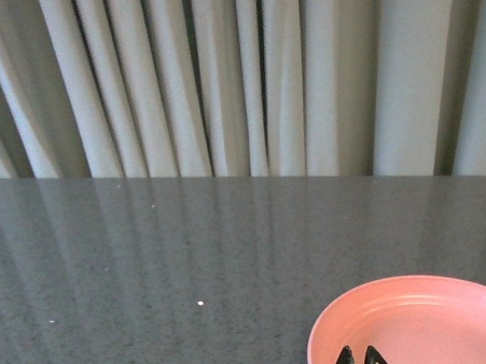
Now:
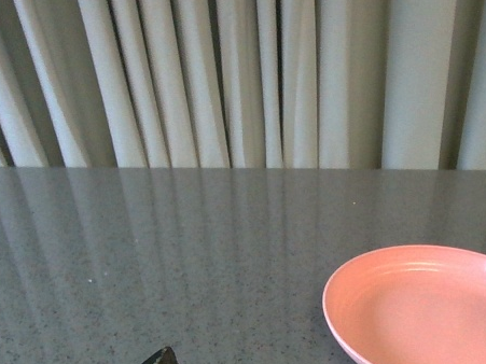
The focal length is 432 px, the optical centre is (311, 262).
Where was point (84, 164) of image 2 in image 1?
[55, 174]
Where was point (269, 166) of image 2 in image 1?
[254, 174]
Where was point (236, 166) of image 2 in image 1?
[218, 175]
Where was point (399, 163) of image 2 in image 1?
[392, 168]
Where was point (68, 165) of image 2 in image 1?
[38, 176]
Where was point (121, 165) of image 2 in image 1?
[95, 175]
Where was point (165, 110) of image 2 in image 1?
[140, 116]
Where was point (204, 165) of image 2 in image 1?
[184, 174]
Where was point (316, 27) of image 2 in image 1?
[301, 26]
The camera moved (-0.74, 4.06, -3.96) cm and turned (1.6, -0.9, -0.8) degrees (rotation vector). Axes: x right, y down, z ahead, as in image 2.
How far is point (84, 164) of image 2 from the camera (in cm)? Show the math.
Match in image 1: (55, 174)
Lens distortion: small
With the camera's turn undone = (55, 174) rotated by (-1.6, 0.9, 0.8) degrees = (67, 184)
Shift in y = 184 − 164 = 20 px
Pixels from centre = 184 − 262 = -78 px
Depth = (focal length × move down − pixels from centre × move ahead) / shift = (432 × 4.06 − (-78) × (-3.96)) / 20 = (1753.92 − 308.88) / 20 = 1445.04 / 20 = 72.3 cm
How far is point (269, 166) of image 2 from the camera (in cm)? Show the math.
Match in image 1: (254, 174)
Lens distortion: small
With the camera's turn undone = (254, 174) rotated by (-1.6, 0.9, 0.8) degrees = (262, 186)
Shift in y = 186 − 166 = 20 px
Pixels from centre = 186 − 262 = -76 px
Depth = (focal length × move down − pixels from centre × move ahead) / shift = (432 × 4.06 − (-76) × (-3.96)) / 20 = (1753.92 − 300.96) / 20 = 1452.96 / 20 = 72.6 cm
